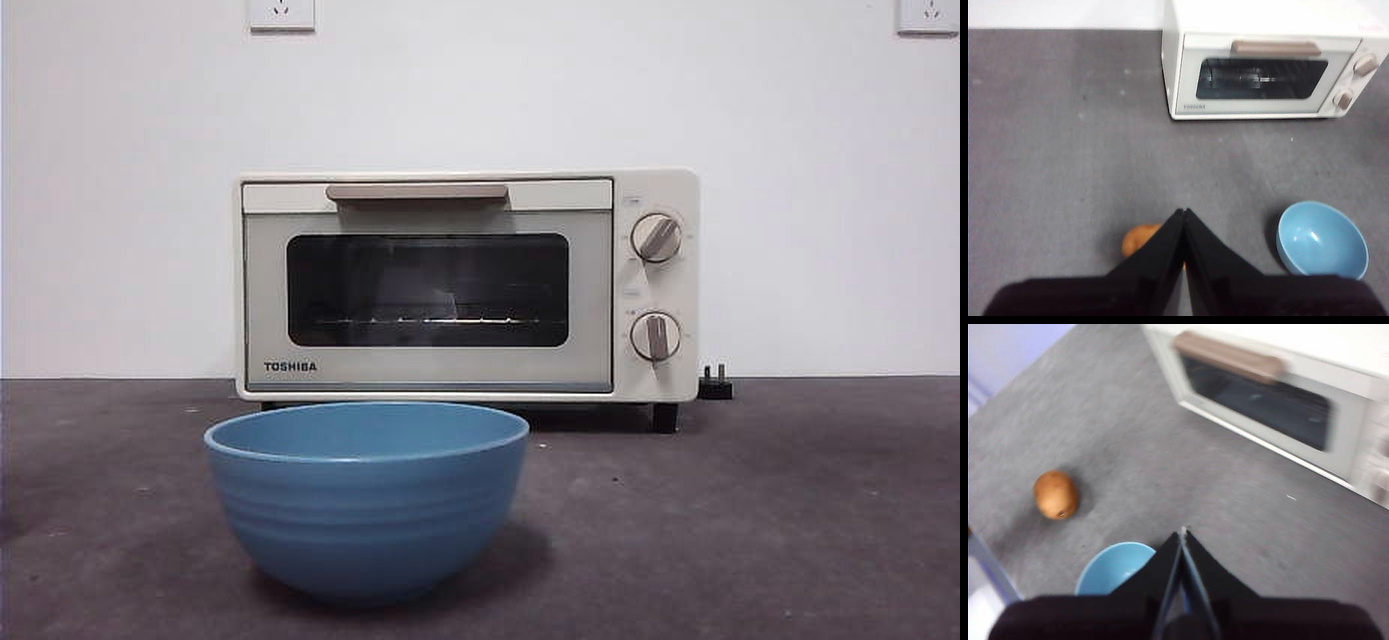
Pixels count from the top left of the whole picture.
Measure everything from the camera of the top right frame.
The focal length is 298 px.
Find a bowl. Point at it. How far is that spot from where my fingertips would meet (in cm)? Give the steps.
Where the fingertips would meet: at (1186, 230), depth ≈ 12.3 cm
Bowl: at (1322, 239), depth ≈ 45.0 cm
Forward = object depth − fingertip depth = 45.0 − 12.3 = 32.7 cm
Right of the fingertips ≈ 20.8 cm
Down from the fingertips ≈ 9.1 cm
Distance = √(forward² + right² + down²) = √(32.7² + 20.8² + 9.1²) = 39.8 cm
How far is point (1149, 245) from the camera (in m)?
0.096
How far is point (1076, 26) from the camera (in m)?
0.761
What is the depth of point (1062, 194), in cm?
46.2
